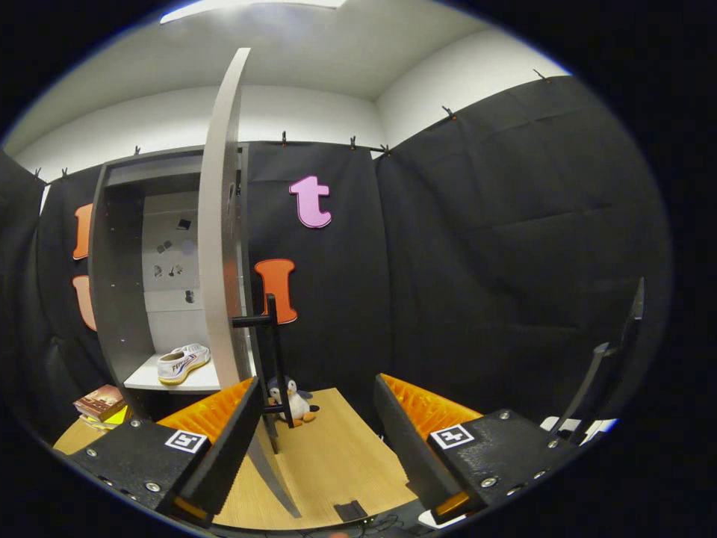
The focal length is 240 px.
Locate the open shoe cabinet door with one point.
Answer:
[222,246]

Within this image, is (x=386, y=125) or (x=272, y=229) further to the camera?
(x=386, y=125)

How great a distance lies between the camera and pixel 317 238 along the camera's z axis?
1.06m

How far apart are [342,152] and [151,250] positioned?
101.6 cm

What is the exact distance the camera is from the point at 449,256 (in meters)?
0.92

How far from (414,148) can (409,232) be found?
1.556 feet

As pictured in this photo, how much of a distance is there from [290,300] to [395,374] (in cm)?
69.4

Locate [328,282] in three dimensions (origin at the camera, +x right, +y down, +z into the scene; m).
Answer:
(-0.129, 0.066, 1.075)

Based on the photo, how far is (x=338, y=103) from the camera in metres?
1.48

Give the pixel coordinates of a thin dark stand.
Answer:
(612,359)

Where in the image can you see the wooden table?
[328,463]

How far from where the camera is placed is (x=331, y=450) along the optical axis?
518 millimetres

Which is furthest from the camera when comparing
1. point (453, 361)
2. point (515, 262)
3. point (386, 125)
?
point (386, 125)

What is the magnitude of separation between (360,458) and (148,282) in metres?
0.91

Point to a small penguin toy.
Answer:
(291, 401)

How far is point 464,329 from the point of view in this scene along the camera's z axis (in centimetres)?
84.9

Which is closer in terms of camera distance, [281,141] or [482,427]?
[482,427]

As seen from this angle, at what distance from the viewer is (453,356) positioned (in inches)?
34.43

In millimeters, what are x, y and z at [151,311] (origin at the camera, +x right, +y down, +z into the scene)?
(-661, 153, 573)

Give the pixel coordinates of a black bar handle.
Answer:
[276,351]

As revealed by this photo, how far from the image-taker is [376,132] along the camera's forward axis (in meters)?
1.59

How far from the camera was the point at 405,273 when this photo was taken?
111.8cm
